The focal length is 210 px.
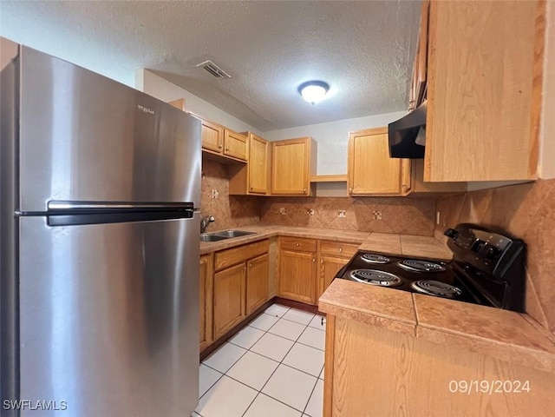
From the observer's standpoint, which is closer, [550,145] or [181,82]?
[550,145]

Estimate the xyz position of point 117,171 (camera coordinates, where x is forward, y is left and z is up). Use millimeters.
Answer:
(821, 620, 143)

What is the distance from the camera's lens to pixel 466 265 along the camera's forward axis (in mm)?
997

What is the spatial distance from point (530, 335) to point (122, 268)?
1302 mm

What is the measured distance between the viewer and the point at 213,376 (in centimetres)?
149

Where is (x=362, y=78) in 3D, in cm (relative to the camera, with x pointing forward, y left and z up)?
(180, -72, 110)

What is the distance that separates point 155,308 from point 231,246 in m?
0.88

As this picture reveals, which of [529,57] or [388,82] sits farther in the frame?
[388,82]

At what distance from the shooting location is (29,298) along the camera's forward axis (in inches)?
25.5

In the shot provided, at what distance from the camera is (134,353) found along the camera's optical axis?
2.98ft

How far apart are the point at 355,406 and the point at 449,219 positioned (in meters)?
1.60

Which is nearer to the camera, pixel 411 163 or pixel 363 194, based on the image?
pixel 411 163

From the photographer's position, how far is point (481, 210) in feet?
3.48

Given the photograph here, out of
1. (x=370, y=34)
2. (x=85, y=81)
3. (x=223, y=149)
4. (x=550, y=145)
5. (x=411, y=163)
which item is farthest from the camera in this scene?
(x=223, y=149)

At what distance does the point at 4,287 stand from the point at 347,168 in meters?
2.71

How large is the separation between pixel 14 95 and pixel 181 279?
891 mm

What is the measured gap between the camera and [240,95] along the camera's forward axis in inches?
83.3

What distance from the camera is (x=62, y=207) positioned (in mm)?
688

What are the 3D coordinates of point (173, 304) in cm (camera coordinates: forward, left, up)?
(107, 52, -48)

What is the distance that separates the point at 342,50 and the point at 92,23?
1.58m

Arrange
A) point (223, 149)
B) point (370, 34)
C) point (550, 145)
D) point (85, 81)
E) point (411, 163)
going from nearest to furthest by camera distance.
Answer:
1. point (550, 145)
2. point (85, 81)
3. point (370, 34)
4. point (411, 163)
5. point (223, 149)

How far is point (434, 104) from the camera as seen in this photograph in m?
0.72

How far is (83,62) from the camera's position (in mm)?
1624
